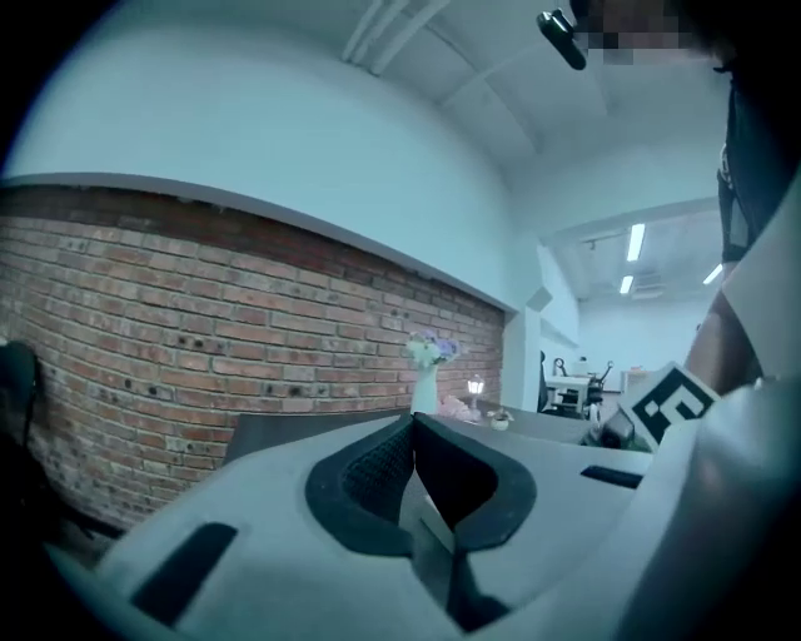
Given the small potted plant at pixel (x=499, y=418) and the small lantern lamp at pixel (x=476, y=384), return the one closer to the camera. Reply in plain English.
Weighing the small potted plant at pixel (x=499, y=418) against the small lantern lamp at pixel (x=476, y=384) for camera distance, the nearer is the small potted plant.
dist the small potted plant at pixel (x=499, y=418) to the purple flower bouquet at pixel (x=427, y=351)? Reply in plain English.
The distance of the small potted plant at pixel (x=499, y=418) from the purple flower bouquet at pixel (x=427, y=351) is about 14.8 inches.
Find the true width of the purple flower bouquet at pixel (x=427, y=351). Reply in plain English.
The breadth of the purple flower bouquet at pixel (x=427, y=351) is about 6.2 inches.
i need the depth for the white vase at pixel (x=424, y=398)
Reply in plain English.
Seen from the camera, the white vase at pixel (x=424, y=398) lies at a depth of 25.0 inches.
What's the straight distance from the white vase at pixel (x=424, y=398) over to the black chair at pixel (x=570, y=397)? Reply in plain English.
From the white vase at pixel (x=424, y=398) to the black chair at pixel (x=570, y=397) it is 90.7 inches.
